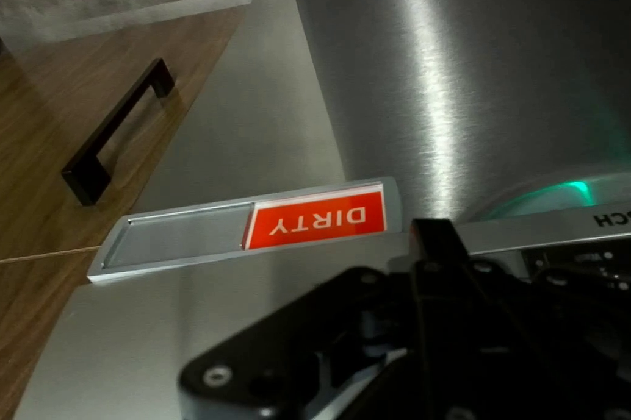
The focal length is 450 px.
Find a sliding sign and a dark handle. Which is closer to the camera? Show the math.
Sliding sign: at (343, 213), depth ~ 25.1 cm
Dark handle: at (86, 177), depth ~ 34.9 cm
Comparison: 25.1 < 34.9
Closer to the camera: sliding sign
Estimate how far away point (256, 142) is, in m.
0.34
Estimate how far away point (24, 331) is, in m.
0.26
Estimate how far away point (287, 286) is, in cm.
21.2
